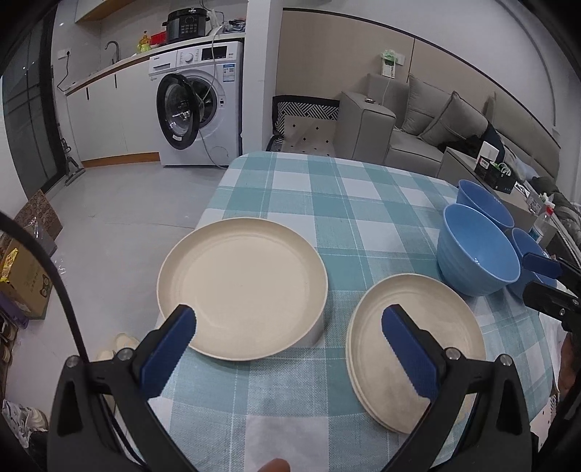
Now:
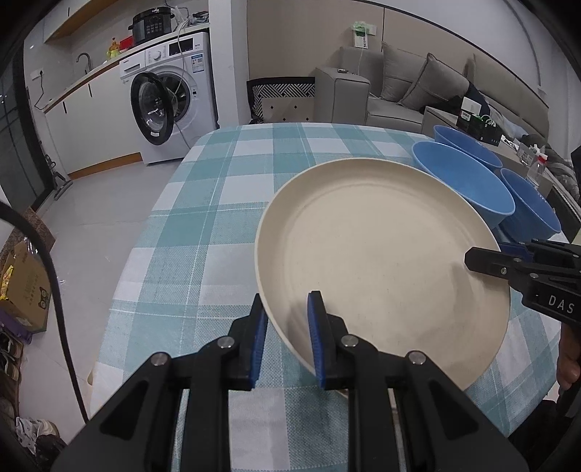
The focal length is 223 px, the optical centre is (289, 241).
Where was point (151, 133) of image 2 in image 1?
[174, 136]
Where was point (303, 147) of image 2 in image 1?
[338, 187]
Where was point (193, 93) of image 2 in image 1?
[221, 102]
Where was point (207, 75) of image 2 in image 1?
[236, 86]
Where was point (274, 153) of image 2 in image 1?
[312, 192]
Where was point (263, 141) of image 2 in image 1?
[300, 175]
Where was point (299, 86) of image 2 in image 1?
[323, 108]
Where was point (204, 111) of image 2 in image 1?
[229, 121]
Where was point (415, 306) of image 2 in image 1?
hidden
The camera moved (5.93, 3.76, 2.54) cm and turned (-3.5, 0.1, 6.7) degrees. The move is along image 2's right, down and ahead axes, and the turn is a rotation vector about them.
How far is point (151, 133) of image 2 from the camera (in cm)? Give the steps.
In image 1: (174, 136)
Lens distortion: too large to triangulate
Depth ≈ 104.9 cm
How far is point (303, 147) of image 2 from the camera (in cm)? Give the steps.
In image 1: (338, 187)
Lens distortion: too large to triangulate
Depth ≈ 41.4 cm
